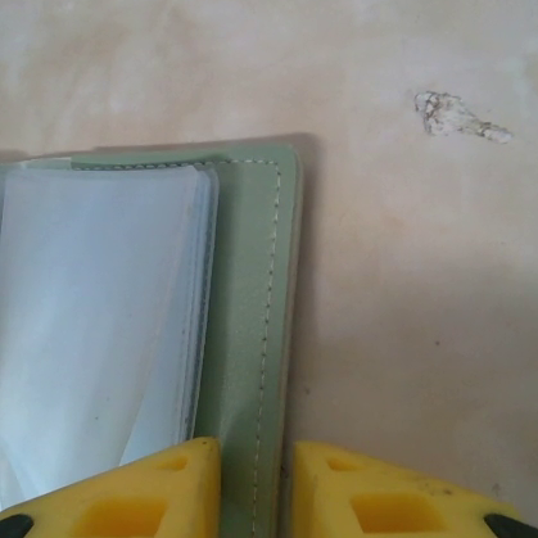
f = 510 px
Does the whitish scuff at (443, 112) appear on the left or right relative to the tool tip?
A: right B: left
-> A
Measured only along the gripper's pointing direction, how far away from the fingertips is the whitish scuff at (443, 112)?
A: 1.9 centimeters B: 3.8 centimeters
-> A
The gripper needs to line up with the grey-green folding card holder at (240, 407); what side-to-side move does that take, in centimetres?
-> 0.4 centimeters left
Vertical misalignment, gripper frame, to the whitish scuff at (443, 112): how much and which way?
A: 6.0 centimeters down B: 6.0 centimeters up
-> B
